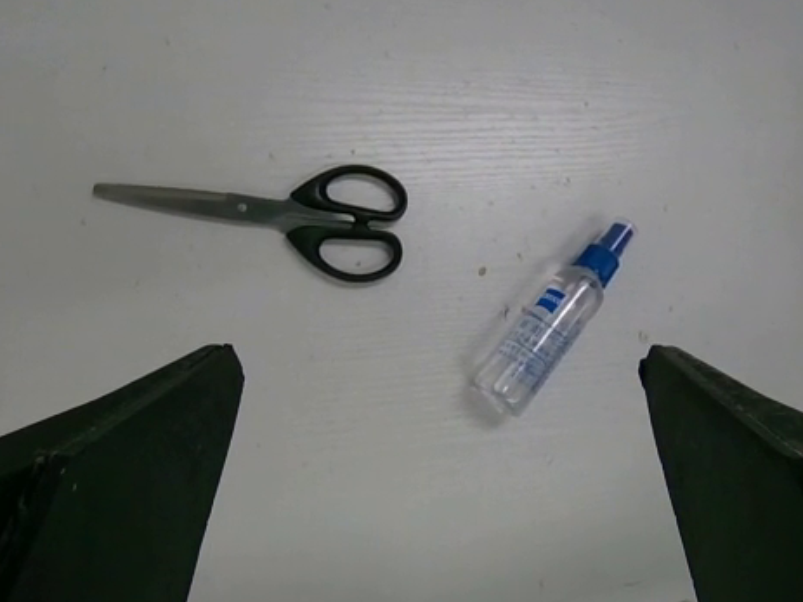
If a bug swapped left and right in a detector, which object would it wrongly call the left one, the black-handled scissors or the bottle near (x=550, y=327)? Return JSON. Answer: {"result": "the bottle"}
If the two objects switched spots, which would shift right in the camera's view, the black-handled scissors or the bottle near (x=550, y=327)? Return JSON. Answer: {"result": "the black-handled scissors"}
